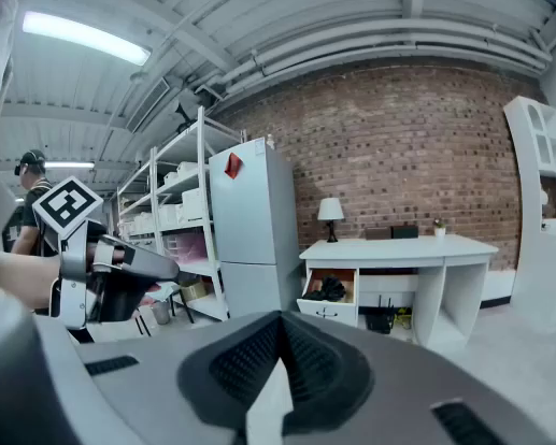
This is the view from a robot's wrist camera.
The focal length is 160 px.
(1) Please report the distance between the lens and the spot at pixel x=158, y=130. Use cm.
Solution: 217.9 cm
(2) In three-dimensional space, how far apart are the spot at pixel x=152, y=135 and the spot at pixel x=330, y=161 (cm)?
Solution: 297.8 cm
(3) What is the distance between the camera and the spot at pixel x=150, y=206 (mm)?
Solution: 2350 mm
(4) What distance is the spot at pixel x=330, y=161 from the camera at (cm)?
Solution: 141.6 cm
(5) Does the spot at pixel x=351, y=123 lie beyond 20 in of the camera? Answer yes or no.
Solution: yes
